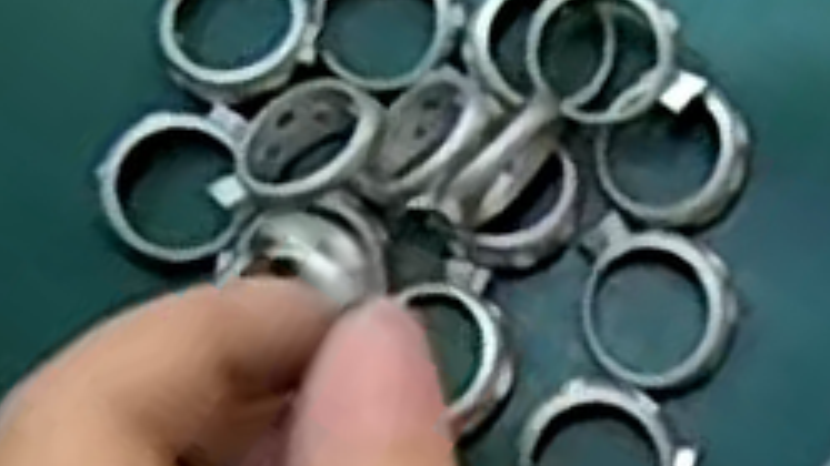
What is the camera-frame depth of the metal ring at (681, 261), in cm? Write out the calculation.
Edge pixels: (657, 229), (657, 396)
Physical size across the line of sight ~ 2.3 cm
Size in the image = 396 - 229 = 167 px
Focal length ~ 2080 px
Distance = focal length * physical size / size in the image = 2080 * 2.3 / 167 = 28.6 cm
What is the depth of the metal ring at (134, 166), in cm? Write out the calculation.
Edge pixels: (169, 110), (169, 267)
Physical size across the line of sight ~ 2.2 cm
Size in the image = 267 - 110 = 157 px
Distance = focal length * physical size / size in the image = 2080 * 2.2 / 157 = 29.1 cm
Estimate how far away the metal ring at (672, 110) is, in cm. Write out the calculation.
Edge pixels: (612, 207), (742, 114)
Physical size across the line of sight ~ 2.3 cm
Size in the image = sqrt((742 - 612)**2 + (207 - 114)**2) = 160 px
Distance = focal length * physical size / size in the image = 2080 * 2.3 / 160 = 29.9 cm
